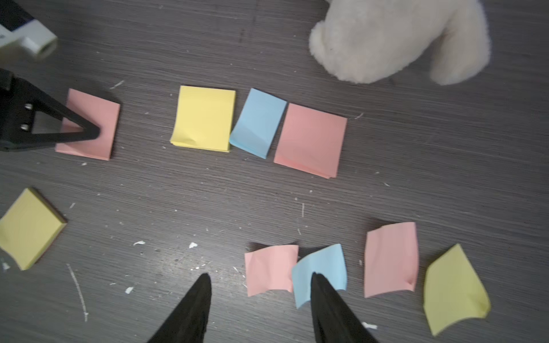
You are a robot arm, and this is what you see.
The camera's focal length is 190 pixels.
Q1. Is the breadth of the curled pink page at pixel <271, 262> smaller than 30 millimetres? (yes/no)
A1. No

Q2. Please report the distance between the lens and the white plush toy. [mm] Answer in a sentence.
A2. It's roughly 178 millimetres from the lens.

